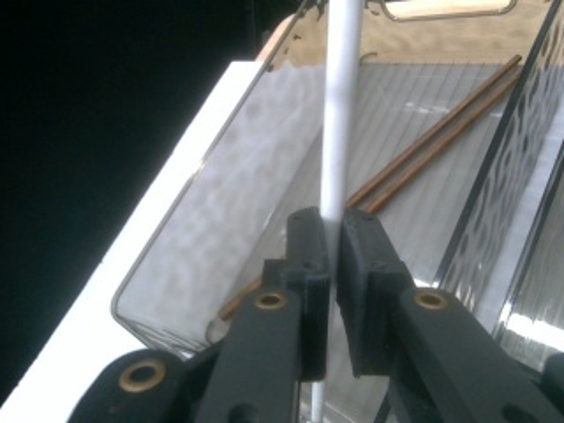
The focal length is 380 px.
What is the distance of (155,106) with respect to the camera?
102.2 centimetres

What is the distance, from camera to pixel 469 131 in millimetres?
229

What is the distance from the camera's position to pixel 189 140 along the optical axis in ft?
1.281

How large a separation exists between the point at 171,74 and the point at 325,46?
862 mm

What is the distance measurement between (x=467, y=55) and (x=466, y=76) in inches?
0.64

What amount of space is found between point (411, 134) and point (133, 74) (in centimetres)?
89.1

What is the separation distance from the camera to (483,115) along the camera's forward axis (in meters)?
0.229

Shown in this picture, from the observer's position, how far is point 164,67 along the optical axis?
1017 mm

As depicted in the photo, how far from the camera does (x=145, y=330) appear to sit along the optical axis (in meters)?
0.207

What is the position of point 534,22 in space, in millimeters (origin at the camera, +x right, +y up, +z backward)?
(146, 110, -214)

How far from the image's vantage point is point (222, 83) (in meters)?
0.409

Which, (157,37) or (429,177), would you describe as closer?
(429,177)

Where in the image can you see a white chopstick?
(341,106)

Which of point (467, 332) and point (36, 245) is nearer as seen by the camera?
point (467, 332)

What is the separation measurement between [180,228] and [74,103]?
2.653 ft

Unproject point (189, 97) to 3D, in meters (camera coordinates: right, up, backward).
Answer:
(-0.260, 0.321, -1.090)

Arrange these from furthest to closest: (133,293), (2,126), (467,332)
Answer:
(2,126), (133,293), (467,332)

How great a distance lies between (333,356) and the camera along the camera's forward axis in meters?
0.207
